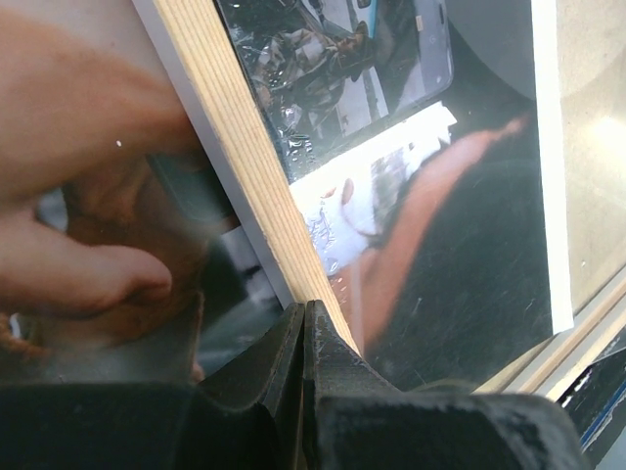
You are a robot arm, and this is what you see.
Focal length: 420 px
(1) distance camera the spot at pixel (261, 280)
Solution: Around 167 mm.
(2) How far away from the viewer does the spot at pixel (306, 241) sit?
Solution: Around 164 mm.
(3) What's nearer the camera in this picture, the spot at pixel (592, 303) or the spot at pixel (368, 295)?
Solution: The spot at pixel (368, 295).
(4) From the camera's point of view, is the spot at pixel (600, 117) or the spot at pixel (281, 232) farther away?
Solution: The spot at pixel (600, 117).
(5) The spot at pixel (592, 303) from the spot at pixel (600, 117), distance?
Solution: Around 136 mm.
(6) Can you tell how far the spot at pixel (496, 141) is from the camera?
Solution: Around 215 mm.
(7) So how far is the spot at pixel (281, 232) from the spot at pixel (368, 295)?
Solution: Around 62 mm.
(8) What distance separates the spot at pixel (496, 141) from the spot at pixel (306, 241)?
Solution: Around 122 mm.
